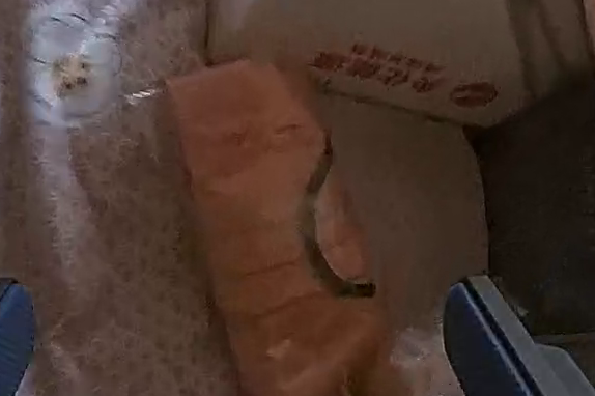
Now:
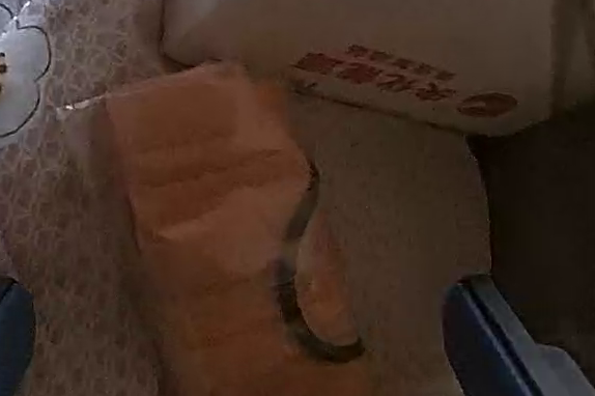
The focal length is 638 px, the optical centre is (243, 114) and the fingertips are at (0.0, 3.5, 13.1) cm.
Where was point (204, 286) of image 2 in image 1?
[244, 230]
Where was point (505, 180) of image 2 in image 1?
[495, 161]
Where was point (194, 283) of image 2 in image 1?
[236, 228]
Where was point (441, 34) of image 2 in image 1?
[423, 33]
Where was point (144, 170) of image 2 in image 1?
[197, 137]
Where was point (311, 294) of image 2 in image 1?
[330, 239]
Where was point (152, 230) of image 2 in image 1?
[204, 186]
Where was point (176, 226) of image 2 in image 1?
[223, 180]
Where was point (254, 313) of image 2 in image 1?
[285, 255]
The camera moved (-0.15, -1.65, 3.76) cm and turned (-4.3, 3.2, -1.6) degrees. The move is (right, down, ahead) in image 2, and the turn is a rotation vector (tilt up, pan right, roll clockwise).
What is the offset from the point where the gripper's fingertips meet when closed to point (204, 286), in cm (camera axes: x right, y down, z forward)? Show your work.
Same point in image 1: (244, 230)
Lens distortion: small
Corrected for the turn = (244, 230) rotated by (4.3, -3.2, 1.6) degrees = (206, 181)
Shift in y = 181 - 286 = -105 px
Pixels from centre = 181 - 114 = 67 px
Depth = (focal length * move down - pixels from centre * move ahead) / shift = (638 * (-1.65) - 67 * 3.76) / (-105) = (-1052.7 - 251.92) / (-105) = -1304.62 / (-105) = 12.4 cm
Right of the camera = (x - centre x) * depth / focal length = (204 - 243) * 12.4 / 638 = -0.8 cm
Down from the camera = (y - centre y) * depth / focal length = (286 - 114) * 12.4 / 638 = 3.3 cm
From the fingertips = (right, down, depth) - fingertips = (-0.8, 3.3, 12.4) - (0.0, 3.5, 13.1) = (-0.8, -0.2, -0.7) cm
Would closing now pinch that exact spot? yes
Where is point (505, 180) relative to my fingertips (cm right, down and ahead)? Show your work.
Same point in image 1: (495, 161)
Lens distortion: large, but it mostly cancels out here
Corrected for the turn = (495, 161) rotated by (4.3, -3.2, 1.6) degrees = (453, 119)
Shift in y = 119 - 180 = -61 px
Pixels from centre = 119 - 114 = 5 px
Depth = (focal length * move down - pixels from centre * move ahead) / shift = (638 * (-1.65) - 5 * 3.76) / (-61) = (-1052.7 - 18.8) / (-61) = -1071.5 / (-61) = 17.6 cm
Right of the camera ≈ 7.7 cm
Down from the camera ≈ 1.9 cm
From the fingertips = (right, down, depth) - fingertips = (7.7, 1.9, 17.6) - (0.0, 3.5, 13.1) = (7.7, -1.6, 4.5) cm
Would closing now pinch that exact spot? no
